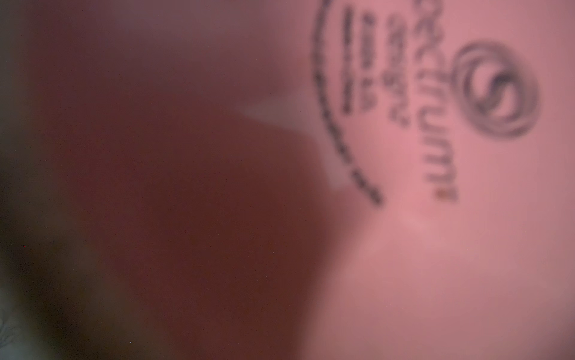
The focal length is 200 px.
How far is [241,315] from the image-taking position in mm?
42

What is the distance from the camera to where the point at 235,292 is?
43mm

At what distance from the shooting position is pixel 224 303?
0.138ft

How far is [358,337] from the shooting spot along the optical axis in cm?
6.6

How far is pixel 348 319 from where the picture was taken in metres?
0.048

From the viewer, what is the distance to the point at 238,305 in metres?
0.043

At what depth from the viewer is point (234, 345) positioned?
0.136ft

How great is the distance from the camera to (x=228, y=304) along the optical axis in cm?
4.2
